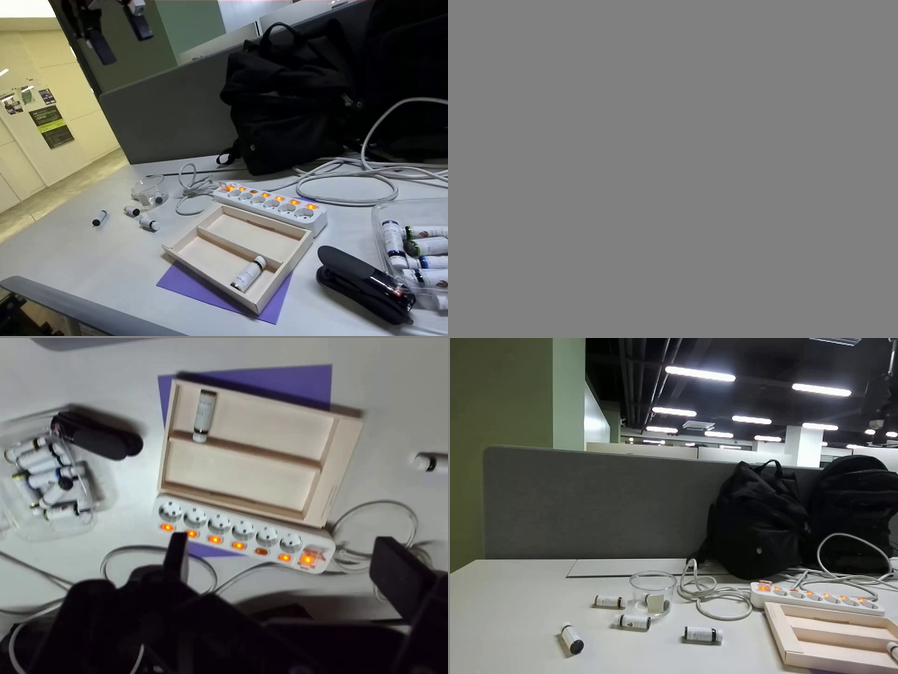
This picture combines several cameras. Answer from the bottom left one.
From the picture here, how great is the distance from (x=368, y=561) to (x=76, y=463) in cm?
53.9

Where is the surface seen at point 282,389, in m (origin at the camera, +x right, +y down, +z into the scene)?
(0.088, -0.174, 0.515)

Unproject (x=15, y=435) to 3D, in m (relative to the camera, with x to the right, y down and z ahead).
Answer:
(-0.343, -0.115, 0.557)

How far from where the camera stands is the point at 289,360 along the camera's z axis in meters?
0.50

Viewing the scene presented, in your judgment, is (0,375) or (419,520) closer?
(0,375)

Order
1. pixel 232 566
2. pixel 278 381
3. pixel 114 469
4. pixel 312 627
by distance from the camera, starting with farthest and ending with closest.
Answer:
pixel 232 566 → pixel 114 469 → pixel 278 381 → pixel 312 627

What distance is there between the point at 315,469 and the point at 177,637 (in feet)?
1.61

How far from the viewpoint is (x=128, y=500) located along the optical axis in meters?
0.60

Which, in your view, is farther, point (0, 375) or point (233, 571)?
point (233, 571)

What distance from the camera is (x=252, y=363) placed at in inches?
19.75

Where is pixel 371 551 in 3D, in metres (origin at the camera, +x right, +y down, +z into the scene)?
(0.268, 0.083, 0.627)

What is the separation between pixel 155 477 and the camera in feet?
1.91

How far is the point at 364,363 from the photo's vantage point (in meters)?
0.50

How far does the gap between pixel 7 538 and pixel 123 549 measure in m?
0.22

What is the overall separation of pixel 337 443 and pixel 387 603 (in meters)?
0.35

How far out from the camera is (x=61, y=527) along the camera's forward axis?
0.61m

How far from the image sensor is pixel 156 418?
1.768ft

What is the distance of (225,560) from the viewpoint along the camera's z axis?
647 millimetres

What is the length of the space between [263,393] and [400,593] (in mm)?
432

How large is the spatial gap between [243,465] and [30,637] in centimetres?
58.1

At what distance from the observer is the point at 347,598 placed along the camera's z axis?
67.3cm

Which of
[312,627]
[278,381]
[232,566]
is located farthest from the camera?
[232,566]

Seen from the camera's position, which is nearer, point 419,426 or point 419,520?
point 419,426
